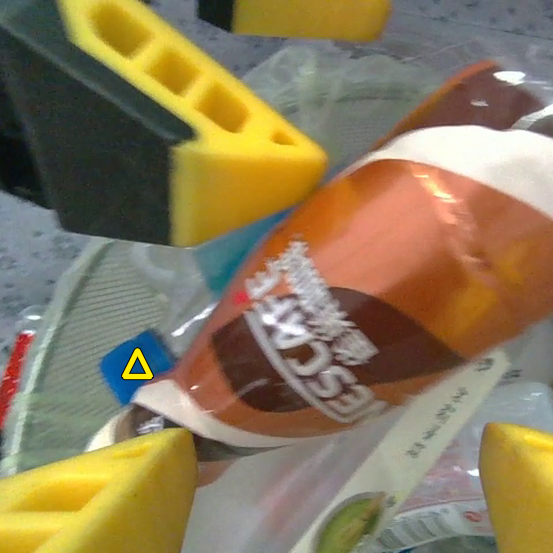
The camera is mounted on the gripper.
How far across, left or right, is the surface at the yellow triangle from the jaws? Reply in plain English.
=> From here, 74 millimetres left.
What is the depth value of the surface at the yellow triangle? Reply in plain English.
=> 167 millimetres from the camera.
